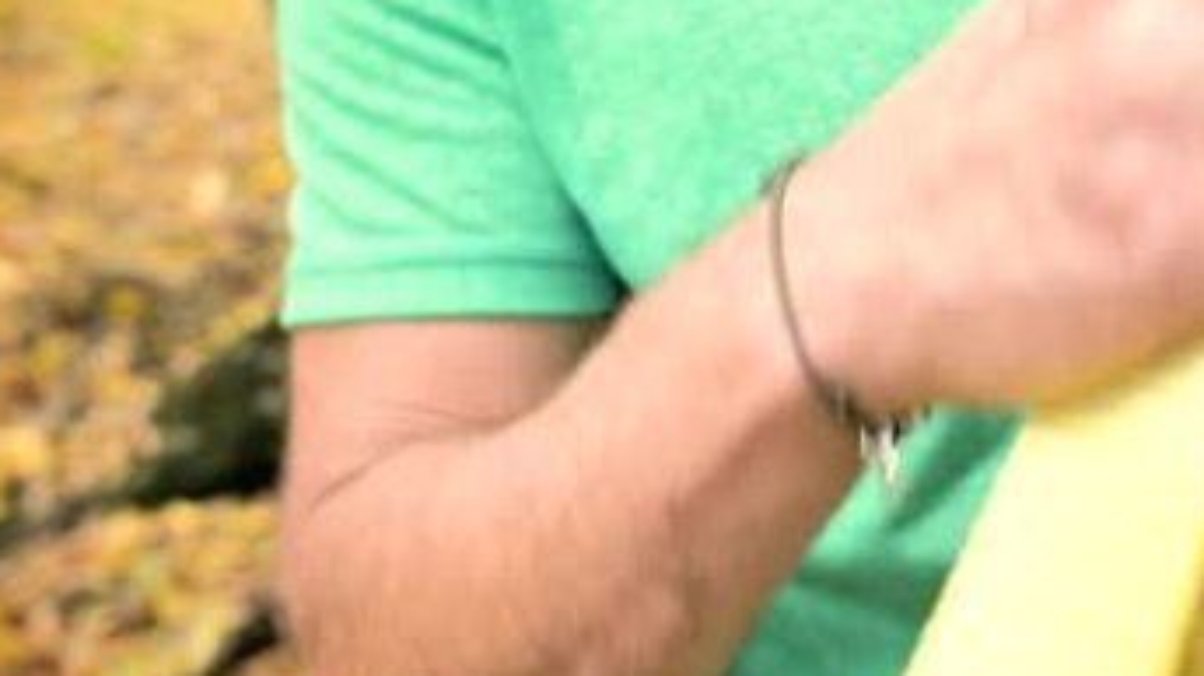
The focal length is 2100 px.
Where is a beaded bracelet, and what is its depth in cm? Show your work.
Pixel: (820, 383)
Edges: (768, 176), (894, 499)
Size in pixels = √((894 − 768)² + (499 − 176)²) = 347 px
True size ≈ 6.8 cm
Depth = focal length × true size / size in pixels = 2100 × 6.8 / 347 = 41.2 cm
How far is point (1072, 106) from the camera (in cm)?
36.0
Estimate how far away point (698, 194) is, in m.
0.553
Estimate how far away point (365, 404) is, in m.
0.536
